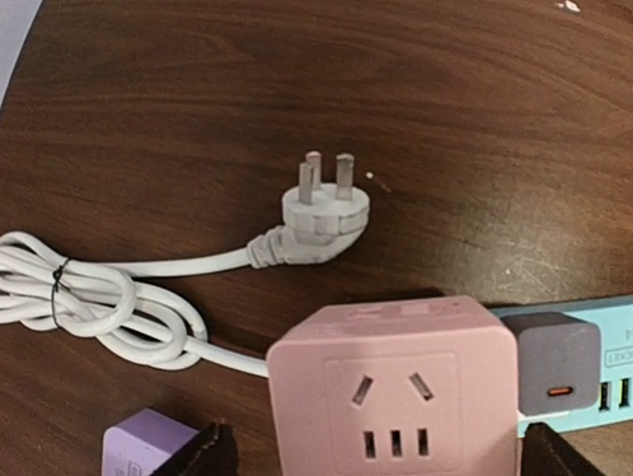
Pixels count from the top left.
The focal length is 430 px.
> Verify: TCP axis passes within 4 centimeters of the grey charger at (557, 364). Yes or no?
no
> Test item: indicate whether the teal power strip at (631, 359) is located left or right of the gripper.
right
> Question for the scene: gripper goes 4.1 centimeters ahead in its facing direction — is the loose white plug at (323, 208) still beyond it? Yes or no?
yes
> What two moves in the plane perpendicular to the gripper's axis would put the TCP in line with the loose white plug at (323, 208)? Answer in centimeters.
2.2 to the left, then 2.5 up
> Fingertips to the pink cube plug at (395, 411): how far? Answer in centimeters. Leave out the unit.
1.1
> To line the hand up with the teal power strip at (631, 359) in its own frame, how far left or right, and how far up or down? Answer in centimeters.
10.1 to the right, then 2.2 down
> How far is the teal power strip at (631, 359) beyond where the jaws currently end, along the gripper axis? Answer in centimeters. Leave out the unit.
4.8
